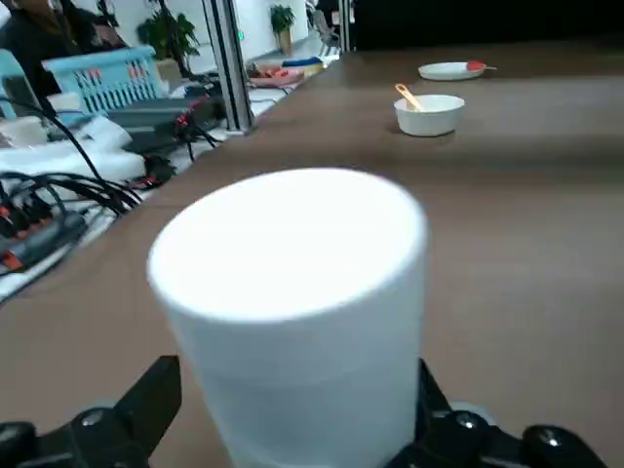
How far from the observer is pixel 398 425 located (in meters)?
0.10

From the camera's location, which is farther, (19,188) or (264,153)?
(264,153)

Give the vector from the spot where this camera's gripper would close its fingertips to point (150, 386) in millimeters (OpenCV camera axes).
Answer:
(-42, -5, -40)

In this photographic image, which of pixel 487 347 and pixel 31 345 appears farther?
pixel 31 345

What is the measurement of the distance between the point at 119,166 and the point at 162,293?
577 mm

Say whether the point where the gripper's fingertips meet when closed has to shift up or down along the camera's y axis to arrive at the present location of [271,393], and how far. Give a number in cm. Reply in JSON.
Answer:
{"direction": "up", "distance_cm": 2.0}

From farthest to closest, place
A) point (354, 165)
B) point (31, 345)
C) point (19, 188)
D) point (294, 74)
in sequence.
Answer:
1. point (294, 74)
2. point (354, 165)
3. point (19, 188)
4. point (31, 345)

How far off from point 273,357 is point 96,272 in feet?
1.31

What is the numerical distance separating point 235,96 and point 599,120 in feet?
2.12

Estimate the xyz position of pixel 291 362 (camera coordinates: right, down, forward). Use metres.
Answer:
(-0.004, 0.023, 0.070)

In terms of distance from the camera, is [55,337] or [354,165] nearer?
[55,337]

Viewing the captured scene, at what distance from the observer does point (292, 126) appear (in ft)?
2.60

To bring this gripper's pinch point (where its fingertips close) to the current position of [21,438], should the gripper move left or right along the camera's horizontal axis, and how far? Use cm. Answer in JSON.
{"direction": "left", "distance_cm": 6.2}

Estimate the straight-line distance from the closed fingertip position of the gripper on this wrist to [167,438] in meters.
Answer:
0.13

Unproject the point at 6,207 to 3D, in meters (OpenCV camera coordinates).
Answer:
(-0.355, -0.037, 0.433)

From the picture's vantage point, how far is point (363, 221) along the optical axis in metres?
0.08

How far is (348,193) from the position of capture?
0.09m

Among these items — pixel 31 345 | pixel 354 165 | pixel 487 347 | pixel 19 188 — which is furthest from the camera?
pixel 354 165

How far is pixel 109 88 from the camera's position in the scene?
3.398ft

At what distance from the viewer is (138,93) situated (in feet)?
3.60

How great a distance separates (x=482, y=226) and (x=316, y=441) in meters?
0.36

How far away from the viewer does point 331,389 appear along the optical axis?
7.7 centimetres

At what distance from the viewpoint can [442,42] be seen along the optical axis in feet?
5.47

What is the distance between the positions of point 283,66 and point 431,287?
1391 mm

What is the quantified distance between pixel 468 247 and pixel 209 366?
339 mm

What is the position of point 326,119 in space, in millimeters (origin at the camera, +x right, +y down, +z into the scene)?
(27, -257, 810)

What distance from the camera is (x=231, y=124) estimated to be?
768 mm
